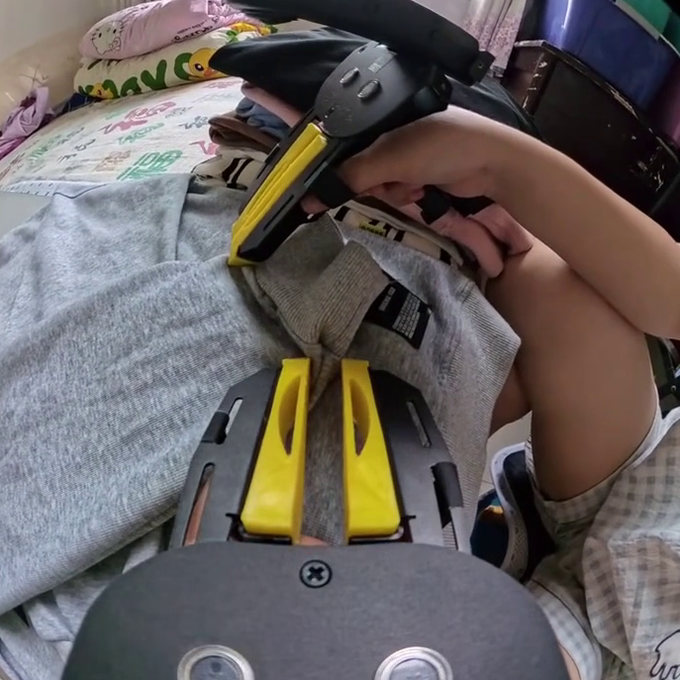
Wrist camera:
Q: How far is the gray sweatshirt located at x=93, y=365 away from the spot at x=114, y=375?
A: around 2.6 centimeters
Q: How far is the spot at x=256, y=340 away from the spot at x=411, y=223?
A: around 23.2 centimeters
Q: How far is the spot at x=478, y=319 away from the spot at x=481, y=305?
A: around 1.7 centimeters
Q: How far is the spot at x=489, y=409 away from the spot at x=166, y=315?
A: around 28.1 centimeters
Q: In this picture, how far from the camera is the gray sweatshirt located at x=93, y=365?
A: around 16.7 centimeters
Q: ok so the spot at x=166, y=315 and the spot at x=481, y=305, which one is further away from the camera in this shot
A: the spot at x=481, y=305
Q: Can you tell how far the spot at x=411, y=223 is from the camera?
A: around 31.1 centimeters
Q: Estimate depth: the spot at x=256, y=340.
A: around 19.7 centimeters
